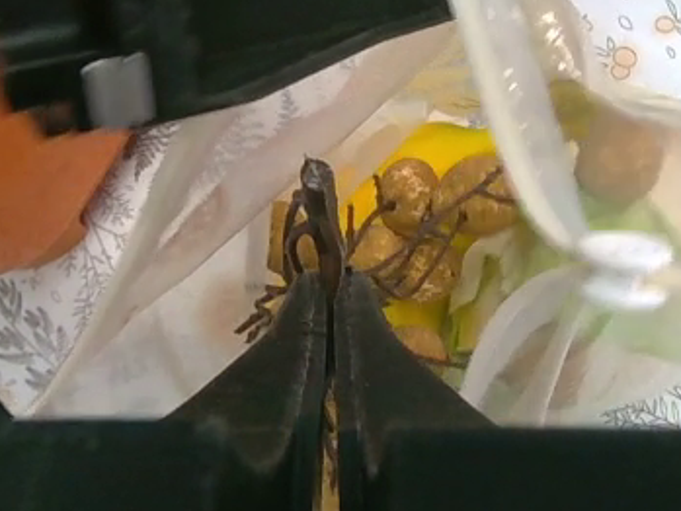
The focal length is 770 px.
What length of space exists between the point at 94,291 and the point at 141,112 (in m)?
0.33

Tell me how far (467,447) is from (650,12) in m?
0.37

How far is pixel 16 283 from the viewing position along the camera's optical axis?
433 millimetres

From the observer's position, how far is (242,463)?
42 millimetres

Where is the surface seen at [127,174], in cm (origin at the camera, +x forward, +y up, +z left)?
(42.6, 4.5, 11.9)

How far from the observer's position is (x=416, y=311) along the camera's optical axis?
11.49 inches

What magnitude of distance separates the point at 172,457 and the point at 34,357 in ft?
1.38

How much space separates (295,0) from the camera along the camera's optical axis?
0.13 metres

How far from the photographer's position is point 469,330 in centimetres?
28.9

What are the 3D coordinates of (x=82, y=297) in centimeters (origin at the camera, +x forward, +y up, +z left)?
(41.8, -2.2, 14.0)

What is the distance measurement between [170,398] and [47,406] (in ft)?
0.23

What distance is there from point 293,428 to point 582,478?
48mm

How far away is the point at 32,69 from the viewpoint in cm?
9.0

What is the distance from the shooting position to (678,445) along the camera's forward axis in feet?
0.11

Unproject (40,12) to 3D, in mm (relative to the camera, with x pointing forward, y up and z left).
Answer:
(89, 29, 36)

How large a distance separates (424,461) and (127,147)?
0.42 metres

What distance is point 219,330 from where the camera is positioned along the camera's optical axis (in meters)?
0.39

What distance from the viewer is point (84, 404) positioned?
1.328ft
